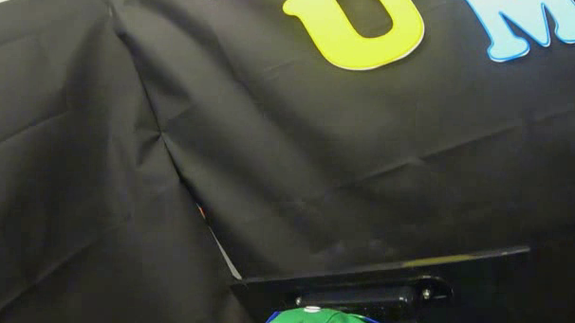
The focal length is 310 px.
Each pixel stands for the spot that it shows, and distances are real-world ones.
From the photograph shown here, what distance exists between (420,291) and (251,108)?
66.7 cm

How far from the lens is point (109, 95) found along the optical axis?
2.510 feet

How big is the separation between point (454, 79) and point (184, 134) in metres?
0.726

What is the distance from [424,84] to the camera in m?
0.689

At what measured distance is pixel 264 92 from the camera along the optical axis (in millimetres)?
805

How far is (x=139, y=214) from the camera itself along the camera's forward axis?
0.721 meters

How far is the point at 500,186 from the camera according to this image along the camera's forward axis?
655 mm

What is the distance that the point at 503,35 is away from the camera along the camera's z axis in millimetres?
568

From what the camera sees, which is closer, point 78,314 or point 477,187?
point 78,314

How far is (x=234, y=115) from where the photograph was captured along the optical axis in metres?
0.816

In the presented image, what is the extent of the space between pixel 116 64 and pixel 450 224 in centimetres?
108.6

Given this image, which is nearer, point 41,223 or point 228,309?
point 41,223

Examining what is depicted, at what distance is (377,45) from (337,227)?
0.560 meters

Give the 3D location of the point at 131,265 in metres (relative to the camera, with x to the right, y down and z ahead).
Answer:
(-0.389, 0.282, 0.658)

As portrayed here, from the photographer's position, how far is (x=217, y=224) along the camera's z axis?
0.852 m

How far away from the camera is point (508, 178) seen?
0.644 m

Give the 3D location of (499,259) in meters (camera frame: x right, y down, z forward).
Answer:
(0.208, 0.100, 0.237)

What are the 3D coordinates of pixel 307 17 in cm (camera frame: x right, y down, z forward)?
(5.2, -44.1, 74.1)

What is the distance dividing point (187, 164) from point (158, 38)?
464mm

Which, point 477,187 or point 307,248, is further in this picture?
point 307,248

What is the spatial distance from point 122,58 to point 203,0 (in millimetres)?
317
